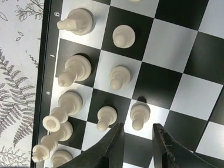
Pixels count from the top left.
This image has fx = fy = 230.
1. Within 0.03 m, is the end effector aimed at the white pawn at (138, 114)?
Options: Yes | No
Yes
